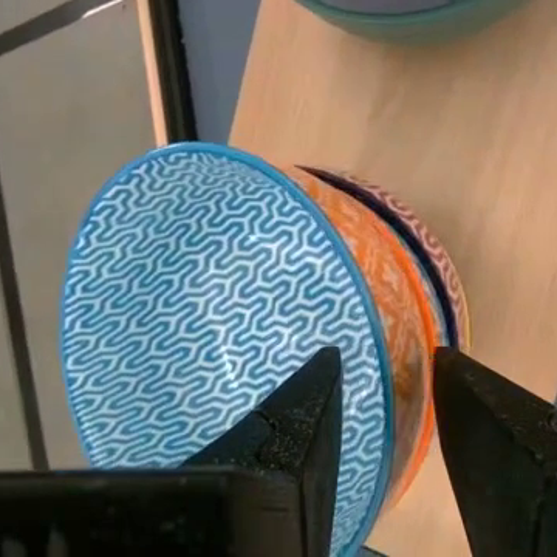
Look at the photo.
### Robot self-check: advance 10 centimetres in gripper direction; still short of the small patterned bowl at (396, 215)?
no

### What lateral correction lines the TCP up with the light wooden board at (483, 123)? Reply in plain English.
Roughly 5.6 centimetres right for the light wooden board at (483, 123).

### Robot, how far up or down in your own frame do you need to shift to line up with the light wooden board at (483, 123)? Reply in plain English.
Shift 4.6 centimetres up to line up.

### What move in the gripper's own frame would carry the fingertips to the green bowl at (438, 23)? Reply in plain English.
2.6 centimetres right, 8.3 centimetres up and 11.4 centimetres forward, relative to the hand.

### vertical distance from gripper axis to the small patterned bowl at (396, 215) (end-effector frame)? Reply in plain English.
I'd say 2.2 centimetres up.

